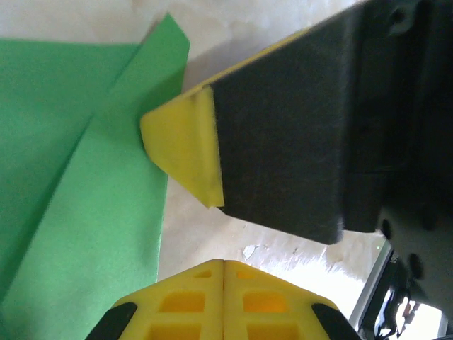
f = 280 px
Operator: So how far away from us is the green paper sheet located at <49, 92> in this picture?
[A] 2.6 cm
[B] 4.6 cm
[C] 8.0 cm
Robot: [C]
